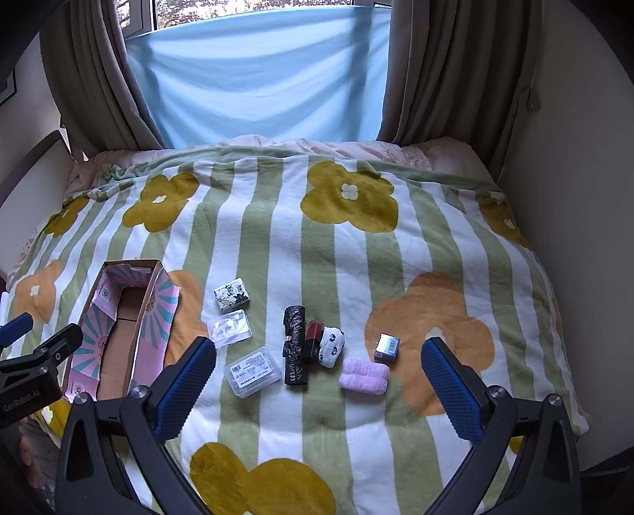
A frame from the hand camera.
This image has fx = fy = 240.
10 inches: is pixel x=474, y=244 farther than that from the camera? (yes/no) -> yes
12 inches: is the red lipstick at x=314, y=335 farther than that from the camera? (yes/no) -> yes
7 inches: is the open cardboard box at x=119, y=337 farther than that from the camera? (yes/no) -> yes
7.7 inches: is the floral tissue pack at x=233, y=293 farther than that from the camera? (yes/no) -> yes
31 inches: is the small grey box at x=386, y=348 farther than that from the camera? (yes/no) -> no
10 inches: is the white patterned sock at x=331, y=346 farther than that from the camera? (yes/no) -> yes
